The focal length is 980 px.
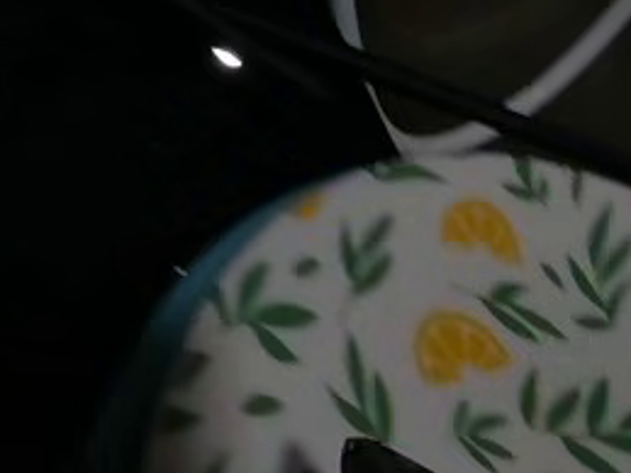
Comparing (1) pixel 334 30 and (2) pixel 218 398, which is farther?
(1) pixel 334 30

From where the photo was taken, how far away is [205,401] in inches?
5.24

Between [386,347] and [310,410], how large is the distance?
0.072 feet

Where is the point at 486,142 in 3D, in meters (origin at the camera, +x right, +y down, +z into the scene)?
(0.039, -0.021, 0.242)

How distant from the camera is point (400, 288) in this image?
170 mm

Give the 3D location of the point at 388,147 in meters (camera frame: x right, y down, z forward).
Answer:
(0.016, -0.020, 0.234)

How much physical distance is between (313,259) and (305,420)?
0.094 feet

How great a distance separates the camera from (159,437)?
12.6 centimetres

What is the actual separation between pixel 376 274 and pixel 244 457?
47 millimetres

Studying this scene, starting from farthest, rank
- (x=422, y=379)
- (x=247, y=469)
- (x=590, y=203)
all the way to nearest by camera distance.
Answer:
(x=590, y=203)
(x=422, y=379)
(x=247, y=469)

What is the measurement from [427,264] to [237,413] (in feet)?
0.18

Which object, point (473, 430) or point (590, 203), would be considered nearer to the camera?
point (473, 430)

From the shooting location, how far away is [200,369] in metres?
0.14

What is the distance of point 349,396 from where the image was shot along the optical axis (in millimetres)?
152

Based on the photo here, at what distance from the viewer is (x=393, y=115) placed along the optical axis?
9.72 inches

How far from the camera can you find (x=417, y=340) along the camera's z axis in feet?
0.55

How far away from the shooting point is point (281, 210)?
0.16 meters

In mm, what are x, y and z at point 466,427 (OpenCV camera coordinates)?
(24, 32, 163)

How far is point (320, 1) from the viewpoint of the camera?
0.862 feet

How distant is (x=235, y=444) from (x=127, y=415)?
0.051ft

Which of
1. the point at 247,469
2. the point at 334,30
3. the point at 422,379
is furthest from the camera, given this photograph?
the point at 334,30

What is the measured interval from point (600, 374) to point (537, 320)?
16mm

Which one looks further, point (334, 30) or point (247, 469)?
point (334, 30)
